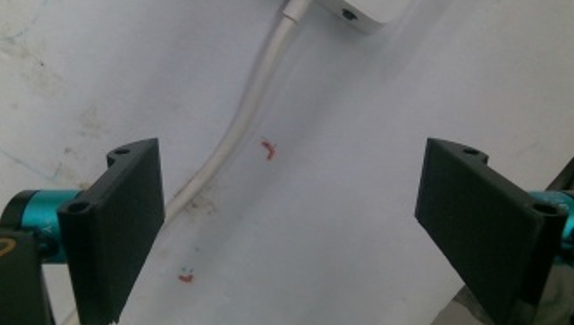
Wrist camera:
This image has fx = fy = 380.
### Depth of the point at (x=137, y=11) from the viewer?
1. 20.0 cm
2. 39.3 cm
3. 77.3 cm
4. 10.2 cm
1.

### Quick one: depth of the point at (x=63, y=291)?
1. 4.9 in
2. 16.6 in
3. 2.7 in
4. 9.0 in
4.

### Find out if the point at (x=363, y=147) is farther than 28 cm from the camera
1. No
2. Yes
1.

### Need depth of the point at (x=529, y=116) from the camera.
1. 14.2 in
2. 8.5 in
2.

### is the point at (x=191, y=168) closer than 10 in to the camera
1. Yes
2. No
1.

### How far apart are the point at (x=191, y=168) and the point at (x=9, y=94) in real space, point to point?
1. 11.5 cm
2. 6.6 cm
1.

